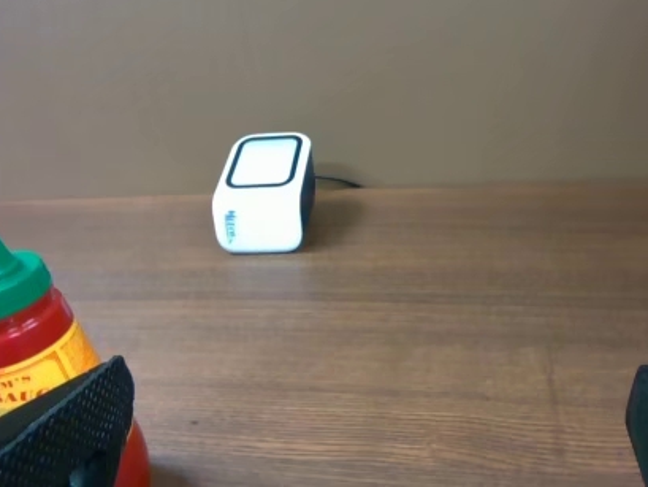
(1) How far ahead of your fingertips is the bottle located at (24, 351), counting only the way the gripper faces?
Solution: about 9.3 cm
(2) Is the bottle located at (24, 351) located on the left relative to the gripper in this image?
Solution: yes
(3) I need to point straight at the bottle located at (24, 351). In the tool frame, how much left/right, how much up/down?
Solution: 14.8 cm left, 7.4 cm down
